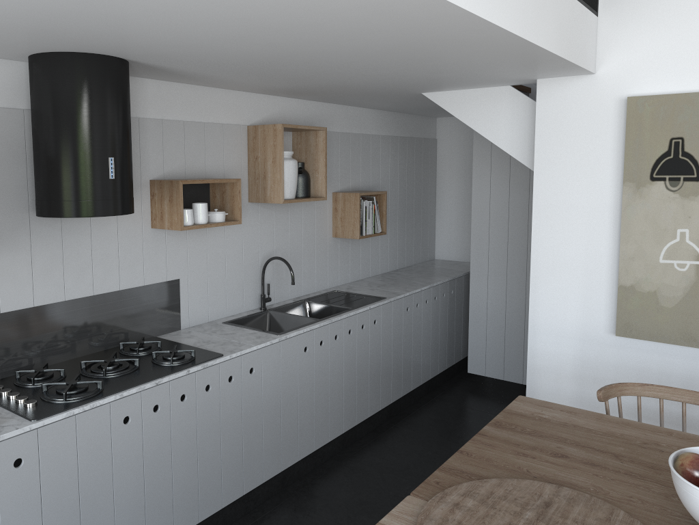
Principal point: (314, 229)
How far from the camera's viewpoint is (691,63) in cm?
288

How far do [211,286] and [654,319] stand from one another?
2.41m

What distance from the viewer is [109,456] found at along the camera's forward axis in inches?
97.6

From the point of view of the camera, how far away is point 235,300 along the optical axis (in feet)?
12.5

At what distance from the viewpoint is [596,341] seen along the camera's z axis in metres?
3.25

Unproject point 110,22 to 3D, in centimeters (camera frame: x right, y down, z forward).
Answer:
(-67, -68, 197)

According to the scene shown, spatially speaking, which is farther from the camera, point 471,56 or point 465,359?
point 465,359

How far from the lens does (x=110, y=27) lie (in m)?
2.03

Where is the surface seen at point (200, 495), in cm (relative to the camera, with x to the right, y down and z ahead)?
(-55, 127, 290)

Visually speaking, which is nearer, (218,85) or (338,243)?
(218,85)

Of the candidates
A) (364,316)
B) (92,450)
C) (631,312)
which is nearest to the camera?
(92,450)

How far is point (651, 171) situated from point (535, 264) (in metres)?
0.77

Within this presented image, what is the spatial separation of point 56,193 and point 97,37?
2.27 feet

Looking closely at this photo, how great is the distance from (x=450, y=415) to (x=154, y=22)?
3.54 m

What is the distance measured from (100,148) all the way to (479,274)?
3.32 meters

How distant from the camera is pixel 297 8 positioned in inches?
71.0

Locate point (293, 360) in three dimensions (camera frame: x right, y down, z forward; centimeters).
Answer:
(-12, 74, 342)

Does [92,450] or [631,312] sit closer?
[92,450]

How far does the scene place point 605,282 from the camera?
3.20 metres

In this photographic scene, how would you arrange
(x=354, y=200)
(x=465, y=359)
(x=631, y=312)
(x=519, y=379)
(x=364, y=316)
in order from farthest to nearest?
(x=465, y=359) > (x=519, y=379) > (x=354, y=200) > (x=364, y=316) > (x=631, y=312)

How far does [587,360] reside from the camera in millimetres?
3284

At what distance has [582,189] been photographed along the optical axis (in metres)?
3.22

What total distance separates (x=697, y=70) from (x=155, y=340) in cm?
296
